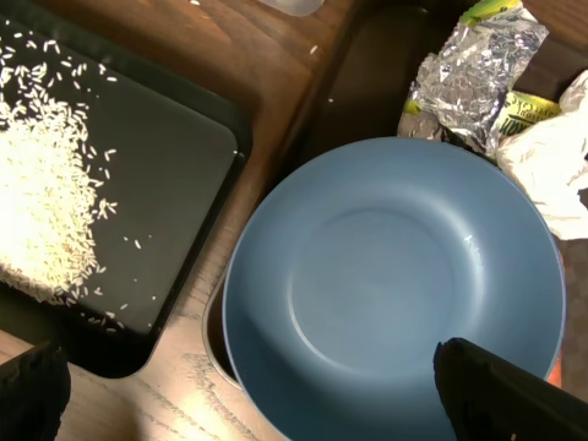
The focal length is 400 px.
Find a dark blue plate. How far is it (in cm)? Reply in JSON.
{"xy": [395, 282], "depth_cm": 27.8}
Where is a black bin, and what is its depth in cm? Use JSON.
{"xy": [197, 161], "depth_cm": 27.5}
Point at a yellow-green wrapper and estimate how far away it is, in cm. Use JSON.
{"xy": [510, 110], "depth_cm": 25.9}
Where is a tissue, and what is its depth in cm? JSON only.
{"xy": [566, 161], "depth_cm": 24.6}
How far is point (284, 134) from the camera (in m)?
0.276
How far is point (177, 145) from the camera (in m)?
0.274
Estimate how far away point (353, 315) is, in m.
0.280
